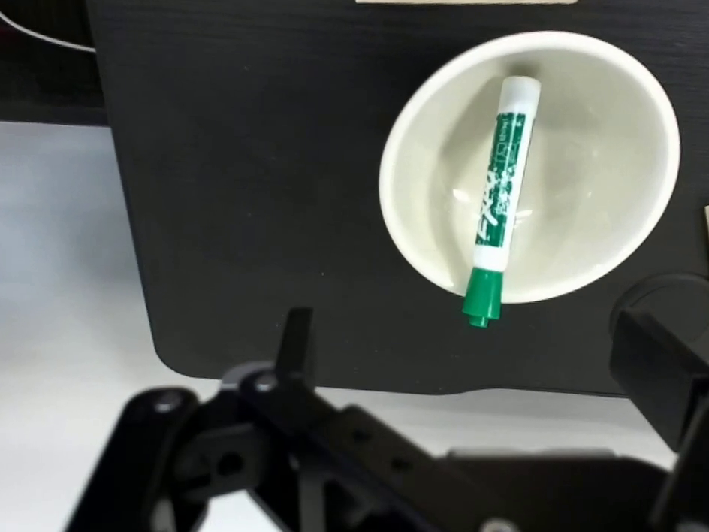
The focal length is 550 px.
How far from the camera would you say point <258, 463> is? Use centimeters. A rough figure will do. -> 12
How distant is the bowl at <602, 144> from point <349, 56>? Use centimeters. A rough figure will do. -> 13
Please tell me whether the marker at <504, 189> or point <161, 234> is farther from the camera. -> point <161, 234>
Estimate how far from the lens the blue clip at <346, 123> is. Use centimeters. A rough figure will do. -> No blue clip visible.
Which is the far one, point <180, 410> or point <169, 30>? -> point <169, 30>
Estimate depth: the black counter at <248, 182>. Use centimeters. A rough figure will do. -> 32
